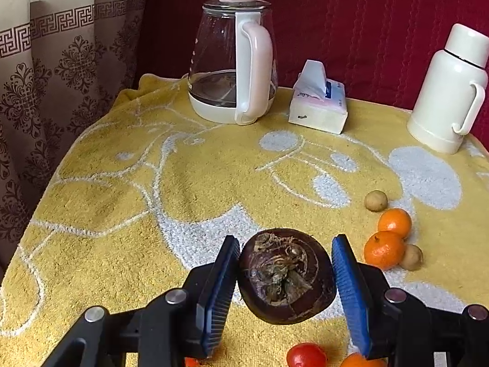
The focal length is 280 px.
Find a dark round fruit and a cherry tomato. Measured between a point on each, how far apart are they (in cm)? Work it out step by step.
Dark round fruit: pixel (287, 277), depth ≈ 10.2 cm
Cherry tomato: pixel (307, 359), depth ≈ 16.4 cm
Difference in the image plane ≈ 9.3 cm
Depth difference = 16.4 - 10.2 = 6.2 cm
Total distance = √(difference in the image plane² + depth difference²) = √(9.3² + 6.2²) = 11.2 cm
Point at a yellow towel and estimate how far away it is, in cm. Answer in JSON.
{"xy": [114, 198], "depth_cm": 27.1}
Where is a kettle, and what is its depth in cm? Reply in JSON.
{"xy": [236, 74], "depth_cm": 38.0}
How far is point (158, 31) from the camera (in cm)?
87.1
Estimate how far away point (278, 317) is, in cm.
10.0
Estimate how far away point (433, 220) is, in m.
0.330
